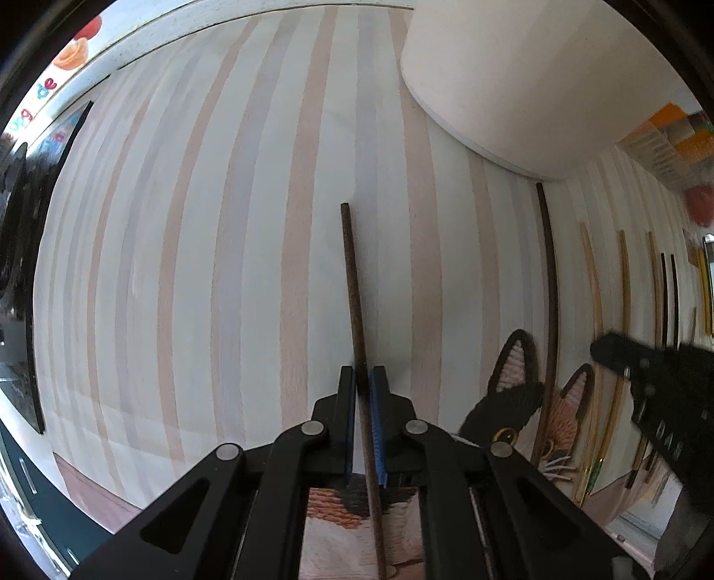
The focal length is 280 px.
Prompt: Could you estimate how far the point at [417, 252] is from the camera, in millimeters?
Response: 126mm

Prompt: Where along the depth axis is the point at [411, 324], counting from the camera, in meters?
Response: 0.124m

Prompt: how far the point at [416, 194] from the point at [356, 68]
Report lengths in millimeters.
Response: 110mm

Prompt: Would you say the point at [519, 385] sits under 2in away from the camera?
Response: no

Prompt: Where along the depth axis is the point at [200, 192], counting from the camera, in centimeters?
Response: 12.6cm

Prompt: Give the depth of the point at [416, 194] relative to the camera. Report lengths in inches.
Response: 5.1in

